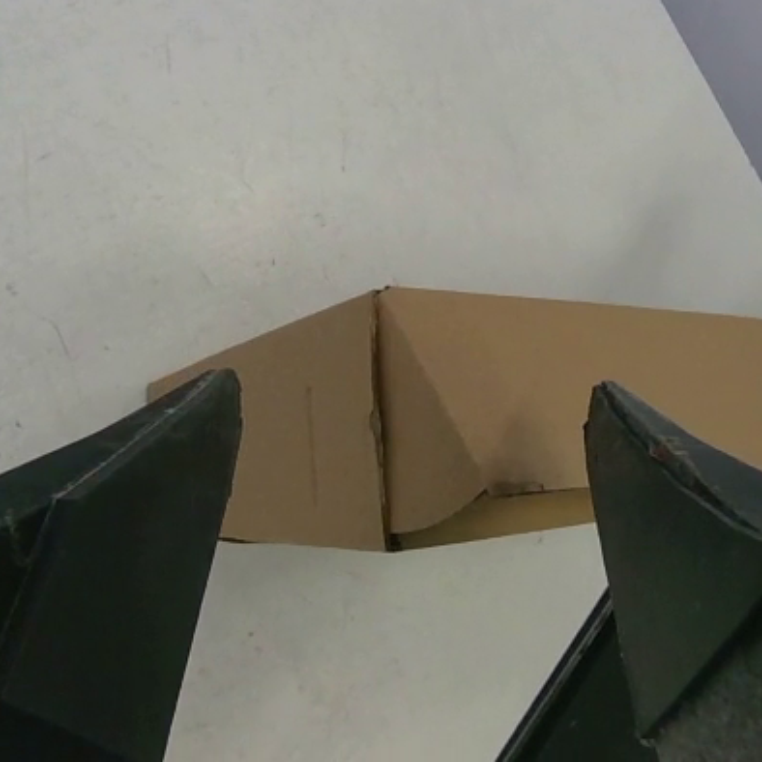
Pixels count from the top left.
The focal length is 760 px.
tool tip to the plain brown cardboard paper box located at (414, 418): 2.5 cm
